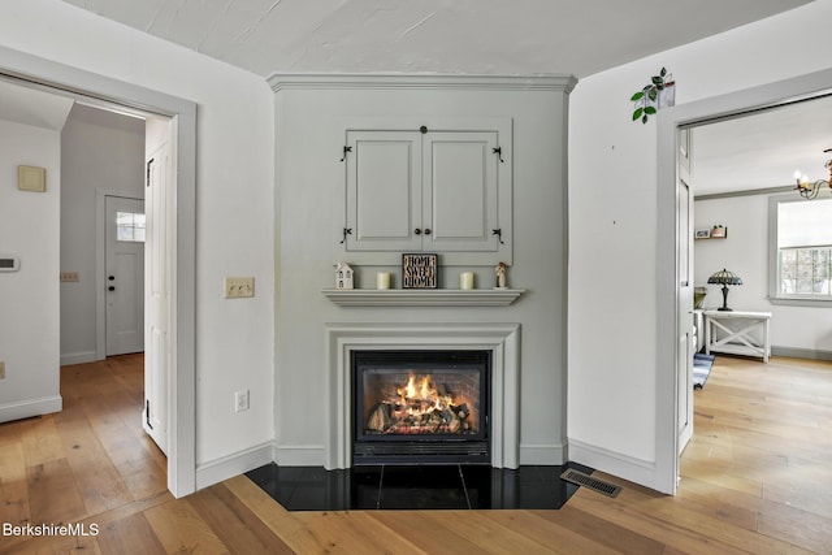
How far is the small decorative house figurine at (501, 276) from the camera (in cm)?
223.2
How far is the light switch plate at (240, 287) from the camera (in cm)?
221.9
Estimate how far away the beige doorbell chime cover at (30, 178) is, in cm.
309.4
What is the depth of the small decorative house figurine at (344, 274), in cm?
220.9
